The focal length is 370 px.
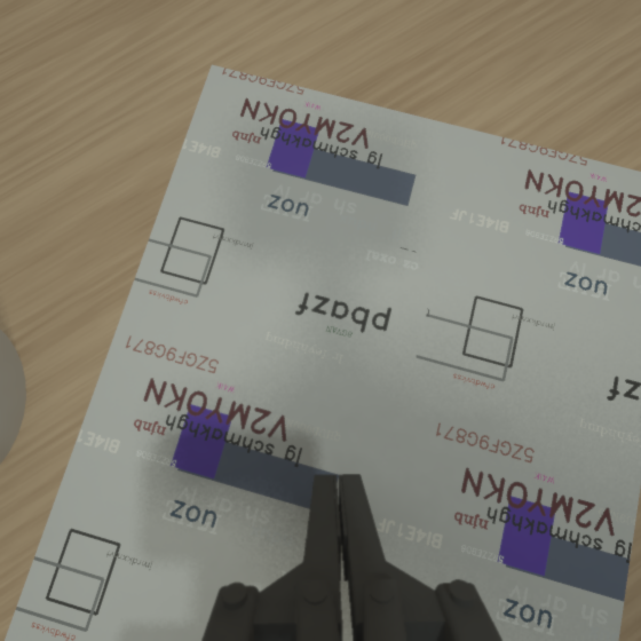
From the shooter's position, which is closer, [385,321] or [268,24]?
[385,321]

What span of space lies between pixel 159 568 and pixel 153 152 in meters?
0.17

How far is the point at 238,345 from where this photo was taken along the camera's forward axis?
0.484 ft

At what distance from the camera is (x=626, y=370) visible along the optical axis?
146 millimetres

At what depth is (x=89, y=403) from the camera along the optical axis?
0.14m

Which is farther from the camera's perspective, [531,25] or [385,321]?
[531,25]

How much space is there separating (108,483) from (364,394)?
0.10m

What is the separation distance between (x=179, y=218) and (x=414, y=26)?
0.450 ft

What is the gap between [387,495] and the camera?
0.14m

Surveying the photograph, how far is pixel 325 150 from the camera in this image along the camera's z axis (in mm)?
160

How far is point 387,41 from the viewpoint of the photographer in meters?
0.17

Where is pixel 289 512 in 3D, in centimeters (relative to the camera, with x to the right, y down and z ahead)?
(-1.2, 7.1, 13.8)

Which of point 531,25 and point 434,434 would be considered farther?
point 531,25

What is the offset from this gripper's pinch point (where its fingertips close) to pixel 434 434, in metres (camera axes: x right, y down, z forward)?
(0.038, -0.009, 0.029)

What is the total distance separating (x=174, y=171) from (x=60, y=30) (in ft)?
0.29

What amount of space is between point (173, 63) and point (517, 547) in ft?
0.80

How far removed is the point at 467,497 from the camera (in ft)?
0.46

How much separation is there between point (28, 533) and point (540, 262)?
22.4 centimetres

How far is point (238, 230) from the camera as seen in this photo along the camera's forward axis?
0.506ft

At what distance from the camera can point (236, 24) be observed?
16.9 cm

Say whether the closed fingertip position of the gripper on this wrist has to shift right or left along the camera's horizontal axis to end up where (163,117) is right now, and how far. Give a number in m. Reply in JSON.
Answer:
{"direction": "left", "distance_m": 0.074}

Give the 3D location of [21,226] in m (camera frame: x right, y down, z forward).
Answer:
(-0.125, -0.039, 0.155)

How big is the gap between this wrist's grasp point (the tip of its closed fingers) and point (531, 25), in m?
0.21

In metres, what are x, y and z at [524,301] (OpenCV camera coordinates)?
(0.082, -0.008, 0.150)
